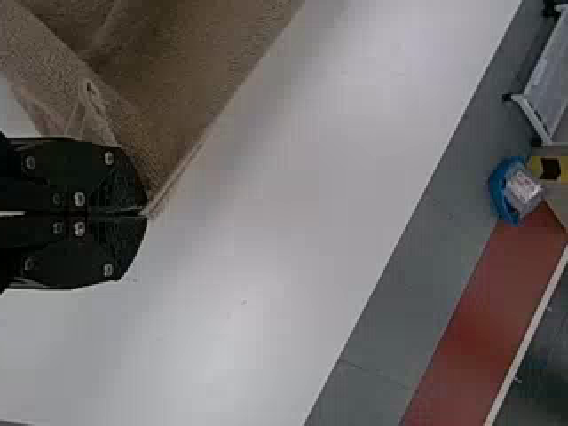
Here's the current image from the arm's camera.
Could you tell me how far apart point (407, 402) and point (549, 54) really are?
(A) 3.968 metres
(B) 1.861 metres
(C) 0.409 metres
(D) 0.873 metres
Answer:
(B)
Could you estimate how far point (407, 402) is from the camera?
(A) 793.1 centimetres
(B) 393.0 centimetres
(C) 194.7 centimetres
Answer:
(C)
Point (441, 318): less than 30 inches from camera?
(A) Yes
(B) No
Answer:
(B)
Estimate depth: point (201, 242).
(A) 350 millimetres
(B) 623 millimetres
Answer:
(A)
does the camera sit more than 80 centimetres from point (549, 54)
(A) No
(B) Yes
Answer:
(B)
